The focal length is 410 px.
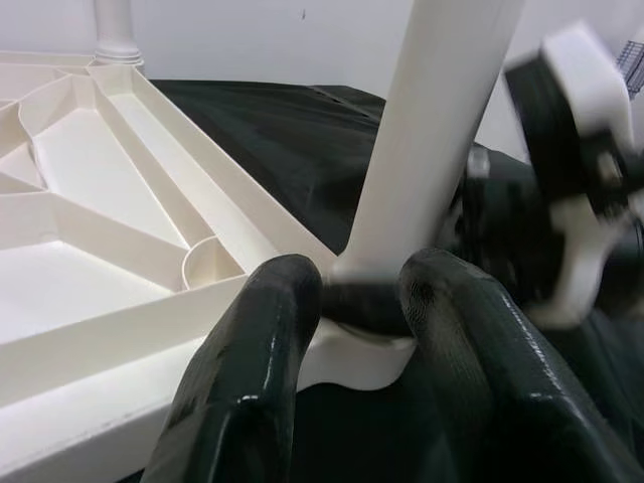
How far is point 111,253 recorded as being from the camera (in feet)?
0.66

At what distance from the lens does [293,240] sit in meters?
0.21

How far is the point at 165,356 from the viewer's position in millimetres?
139

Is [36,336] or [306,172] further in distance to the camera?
[306,172]

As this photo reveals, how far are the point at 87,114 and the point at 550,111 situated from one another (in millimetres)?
371

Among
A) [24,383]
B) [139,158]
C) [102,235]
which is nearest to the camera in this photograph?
[24,383]

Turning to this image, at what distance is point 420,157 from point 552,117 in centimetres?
4.1

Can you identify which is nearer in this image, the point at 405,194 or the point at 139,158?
the point at 405,194

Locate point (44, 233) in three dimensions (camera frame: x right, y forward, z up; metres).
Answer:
(-0.139, 0.203, 0.004)

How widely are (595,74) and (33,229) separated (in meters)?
0.24

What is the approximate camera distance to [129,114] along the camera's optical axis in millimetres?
352

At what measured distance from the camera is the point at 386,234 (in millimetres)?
157

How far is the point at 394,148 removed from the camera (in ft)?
0.47

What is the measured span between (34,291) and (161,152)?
0.467 feet

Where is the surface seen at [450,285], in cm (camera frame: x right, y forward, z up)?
(2.3, 7.7, -0.8)

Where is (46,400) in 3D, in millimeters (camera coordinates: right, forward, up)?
(-78, 115, -45)

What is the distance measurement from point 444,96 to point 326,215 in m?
0.18

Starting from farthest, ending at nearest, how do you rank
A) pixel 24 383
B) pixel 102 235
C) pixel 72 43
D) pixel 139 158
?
pixel 72 43 → pixel 139 158 → pixel 102 235 → pixel 24 383

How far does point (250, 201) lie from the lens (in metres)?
0.23

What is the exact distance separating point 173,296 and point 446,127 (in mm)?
107

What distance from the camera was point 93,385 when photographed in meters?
0.12

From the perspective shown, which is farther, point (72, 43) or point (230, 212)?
point (72, 43)

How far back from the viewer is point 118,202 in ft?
0.81
